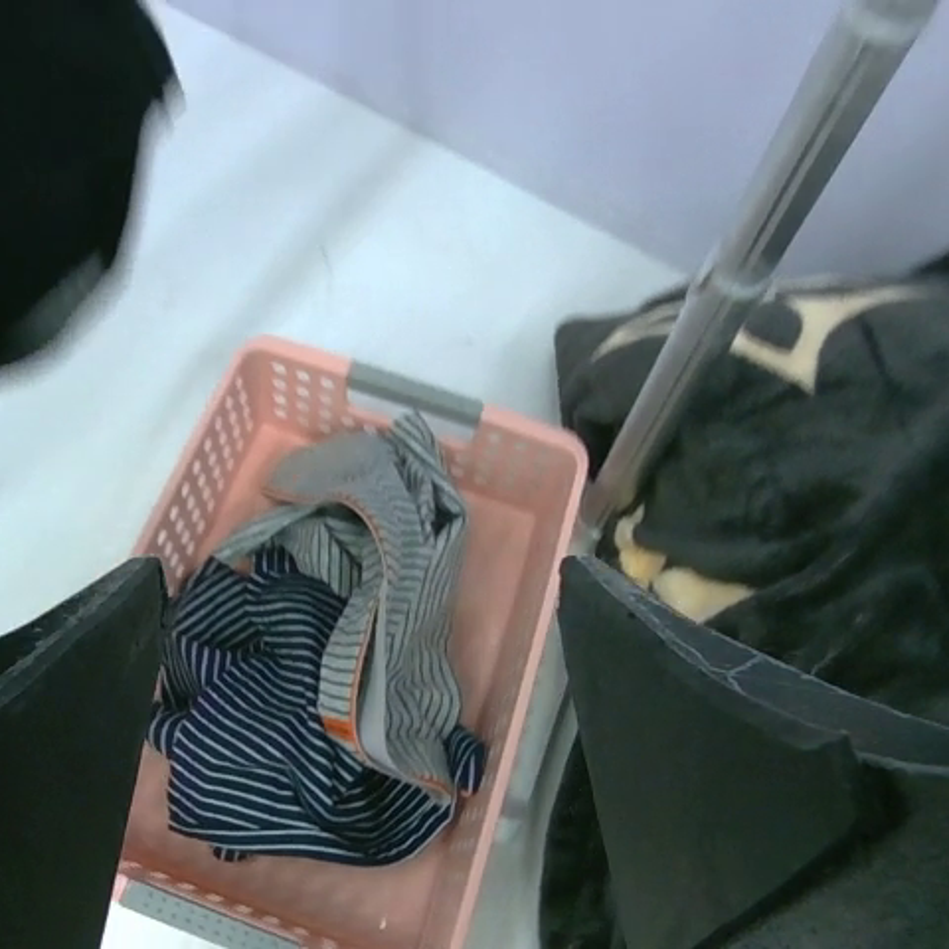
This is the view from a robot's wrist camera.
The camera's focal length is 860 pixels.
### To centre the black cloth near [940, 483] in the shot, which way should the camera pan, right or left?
right

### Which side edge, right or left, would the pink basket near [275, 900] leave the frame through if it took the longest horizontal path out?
right

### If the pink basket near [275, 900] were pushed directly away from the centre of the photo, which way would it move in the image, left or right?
left

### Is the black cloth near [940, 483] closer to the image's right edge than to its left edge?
yes

